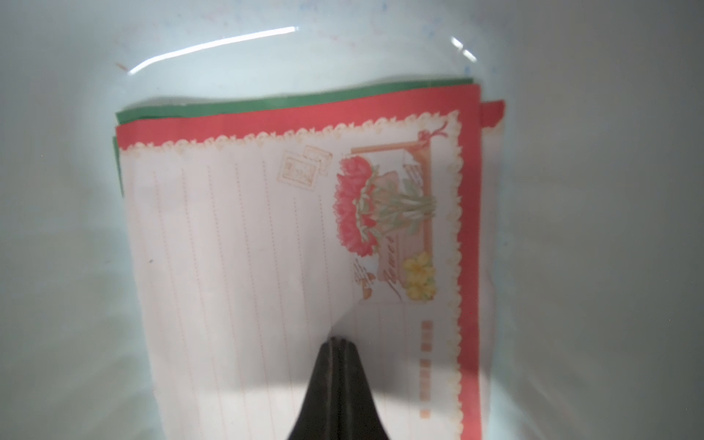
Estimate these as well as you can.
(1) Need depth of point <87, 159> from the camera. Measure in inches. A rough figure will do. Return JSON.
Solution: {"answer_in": 3}
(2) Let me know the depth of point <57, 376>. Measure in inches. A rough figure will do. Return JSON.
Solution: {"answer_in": 4}
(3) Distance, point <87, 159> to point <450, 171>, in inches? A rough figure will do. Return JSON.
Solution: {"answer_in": 5}
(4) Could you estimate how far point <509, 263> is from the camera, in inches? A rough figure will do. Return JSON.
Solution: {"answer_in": 4}
